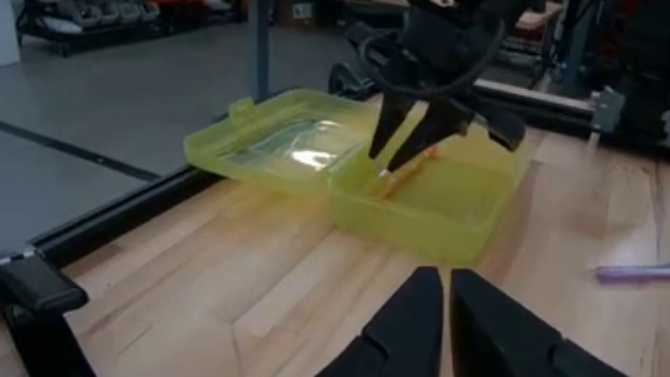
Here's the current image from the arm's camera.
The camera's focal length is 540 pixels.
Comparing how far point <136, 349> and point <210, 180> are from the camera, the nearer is point <136, 349>.
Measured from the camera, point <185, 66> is 370.7 centimeters away.
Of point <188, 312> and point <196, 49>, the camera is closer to point <188, 312>.
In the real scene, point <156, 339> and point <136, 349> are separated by 1.2 centimeters, point to point.
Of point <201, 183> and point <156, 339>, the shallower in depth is point <156, 339>.
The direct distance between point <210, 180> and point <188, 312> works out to 17.9 centimeters.
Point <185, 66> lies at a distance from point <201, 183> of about 341.1 centimeters.
